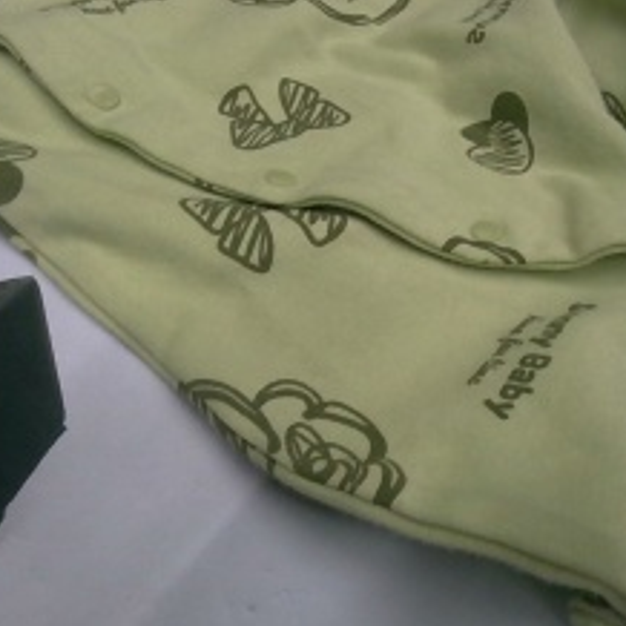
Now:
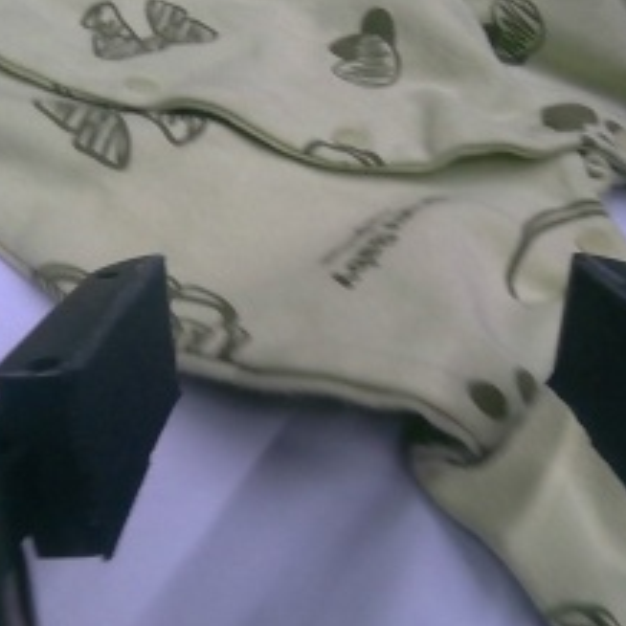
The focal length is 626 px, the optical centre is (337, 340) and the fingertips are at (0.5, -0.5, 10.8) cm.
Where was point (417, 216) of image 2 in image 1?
[567, 329]
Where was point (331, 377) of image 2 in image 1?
[502, 543]
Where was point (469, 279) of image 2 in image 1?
out of view
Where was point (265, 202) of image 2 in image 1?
[406, 307]
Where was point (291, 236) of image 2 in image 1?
[434, 347]
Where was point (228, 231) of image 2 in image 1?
[370, 340]
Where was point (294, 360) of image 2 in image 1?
[458, 514]
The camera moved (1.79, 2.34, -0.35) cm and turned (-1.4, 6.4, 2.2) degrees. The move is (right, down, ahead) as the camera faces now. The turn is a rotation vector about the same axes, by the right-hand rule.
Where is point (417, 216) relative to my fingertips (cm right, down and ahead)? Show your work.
In image 1: (567, 329)
Lens distortion: small
Corrected for the turn = (567, 329) rotated by (1.4, -6.4, -2.2) degrees = (490, 307)
Parallax in y = 307 - 216 = 91 px
Pixels from centre = 307 - 340 = -33 px
Depth = (focal length * move down - pixels from centre * move ahead) / parallax = (626 * 2.34 - (-33) * (-0.35)) / 91 = (1464.84 - 11.55) / 91 = 1453.29 / 91 = 16.0 cm
Right of the camera = (x - centre x) * depth / focal length = (417 - 337) * 16.0 / 626 = 2.0 cm
Down from the camera = (y - centre y) * depth / focal length = (216 - 340) * 16.0 / 626 = -3.2 cm
From the fingertips = (right, down, depth) - fingertips = (2.0, -3.2, 16.0) - (0.5, -0.5, 10.8) = (1.5, -2.7, 5.2) cm
Between the fingers? no
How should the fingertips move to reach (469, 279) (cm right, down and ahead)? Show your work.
In image 1: out of view, so can't triangulate
Depth: about 15.3 cm
Right of the camera = (x - centre x) * depth / focal length = (469 - 337) * 15.3 / 626 = 3.2 cm
Down from the camera = (y - centre y) * depth / focal length = (279 - 340) * 15.3 / 626 = -1.5 cm
From the fingertips = (right, down, depth) - fingertips = (3.2, -1.5, 15.3) - (0.5, -0.5, 10.8) = (2.7, -1.0, 4.5) cm
Between the fingers? no
